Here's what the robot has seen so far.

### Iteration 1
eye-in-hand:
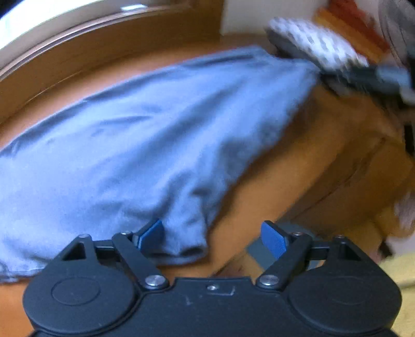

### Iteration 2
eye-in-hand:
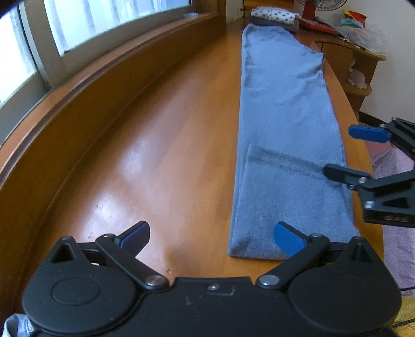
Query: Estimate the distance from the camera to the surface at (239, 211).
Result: 178 mm
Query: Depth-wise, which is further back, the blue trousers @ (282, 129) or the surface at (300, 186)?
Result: the blue trousers @ (282, 129)
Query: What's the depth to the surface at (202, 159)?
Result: 226 mm
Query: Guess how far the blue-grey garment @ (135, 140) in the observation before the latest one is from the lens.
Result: 171 mm
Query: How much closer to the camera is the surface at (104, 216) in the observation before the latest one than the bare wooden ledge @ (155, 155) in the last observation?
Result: 98 mm
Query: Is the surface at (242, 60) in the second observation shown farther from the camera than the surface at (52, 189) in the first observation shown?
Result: yes
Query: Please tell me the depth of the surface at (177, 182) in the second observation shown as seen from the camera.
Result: 208 mm
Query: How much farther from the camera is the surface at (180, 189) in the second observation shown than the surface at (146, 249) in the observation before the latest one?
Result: 99 mm
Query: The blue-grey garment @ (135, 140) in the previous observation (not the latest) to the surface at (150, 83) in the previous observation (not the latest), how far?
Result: 107 mm
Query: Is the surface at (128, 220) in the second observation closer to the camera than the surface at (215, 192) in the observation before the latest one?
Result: no
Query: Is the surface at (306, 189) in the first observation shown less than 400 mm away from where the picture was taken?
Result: yes
